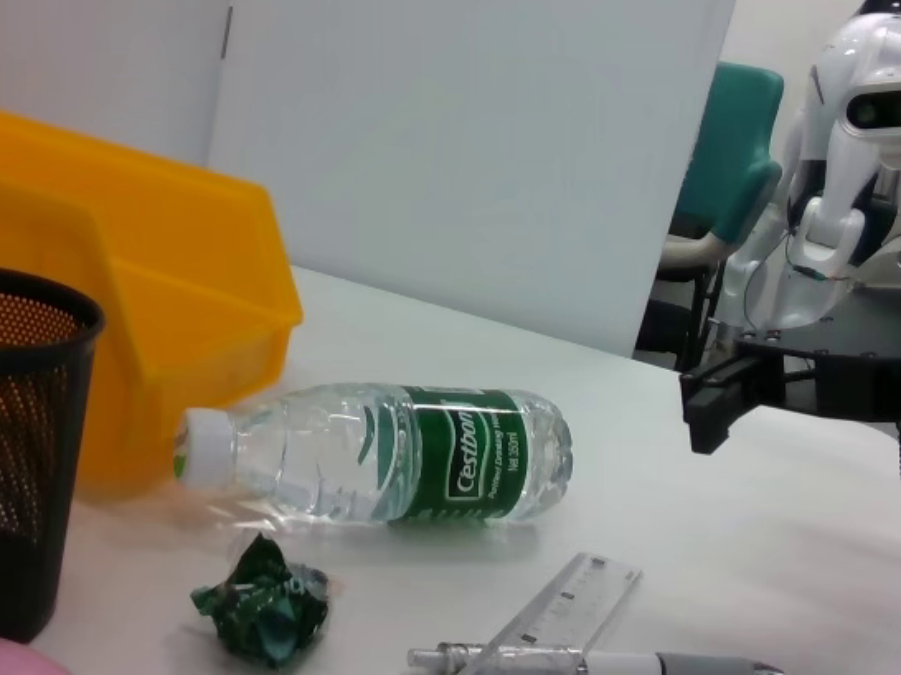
If a zoomed-in crop is centered on the ruler near 570,613 and I want it on the bottle cap near 203,456 instead, which way do I slide the crop, left or right? Left.
A lid slides in horizontally and hides the bottle cap near 203,456 only after hiding the ruler near 570,613. From which side of the image does it enter: right or left? Right.
To keep a napkin apart from the yellow bin near 174,245, which side of the photo, left or right, should it be placed on? Right.
To find the yellow bin near 174,245 in a copy of this photo flipped top-to-bottom, should you look on the left or right? Left.
If fog creeps into the image from the bottom edge, which of the bottle cap near 203,456 or the ruler near 570,613 is swallowed first? The ruler.
If this photo were rotated 180 degrees, which would then sit nearer the bottom edge, the bottle cap near 203,456 or the ruler near 570,613? The bottle cap.
